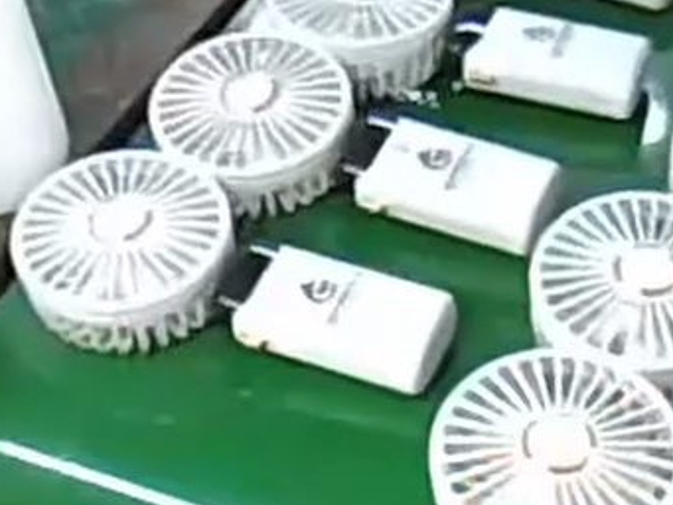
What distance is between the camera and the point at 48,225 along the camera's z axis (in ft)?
2.099

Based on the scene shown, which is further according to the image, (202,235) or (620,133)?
(620,133)

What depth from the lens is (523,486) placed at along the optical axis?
52.0 centimetres

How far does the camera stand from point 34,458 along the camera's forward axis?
646 mm

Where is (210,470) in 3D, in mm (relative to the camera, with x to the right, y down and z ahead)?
(-54, 93, 646)

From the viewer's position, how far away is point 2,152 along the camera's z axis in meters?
0.682

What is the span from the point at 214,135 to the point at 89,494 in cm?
16.6

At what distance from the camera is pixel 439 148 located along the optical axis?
0.659 meters

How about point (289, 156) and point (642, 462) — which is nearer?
point (642, 462)

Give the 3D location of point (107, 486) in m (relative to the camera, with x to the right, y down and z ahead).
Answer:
(-0.096, 0.098, 0.642)

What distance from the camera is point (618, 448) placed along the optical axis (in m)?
0.525

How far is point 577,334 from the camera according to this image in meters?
0.564

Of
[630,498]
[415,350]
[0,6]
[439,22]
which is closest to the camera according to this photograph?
[630,498]

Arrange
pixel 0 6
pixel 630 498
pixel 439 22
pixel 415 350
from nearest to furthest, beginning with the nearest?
pixel 630 498, pixel 415 350, pixel 0 6, pixel 439 22

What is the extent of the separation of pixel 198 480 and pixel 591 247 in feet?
0.641

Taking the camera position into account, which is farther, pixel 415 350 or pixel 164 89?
pixel 164 89

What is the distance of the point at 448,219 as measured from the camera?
0.650m

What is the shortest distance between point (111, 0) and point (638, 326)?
166.0cm

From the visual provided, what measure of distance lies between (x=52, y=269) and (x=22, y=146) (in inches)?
3.22

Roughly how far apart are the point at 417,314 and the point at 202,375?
10.5 centimetres

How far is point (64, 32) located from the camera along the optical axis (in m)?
2.167

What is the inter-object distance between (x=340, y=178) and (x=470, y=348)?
9.6 cm

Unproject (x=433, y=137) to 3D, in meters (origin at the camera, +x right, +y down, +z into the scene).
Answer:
(0.042, -0.051, 0.664)
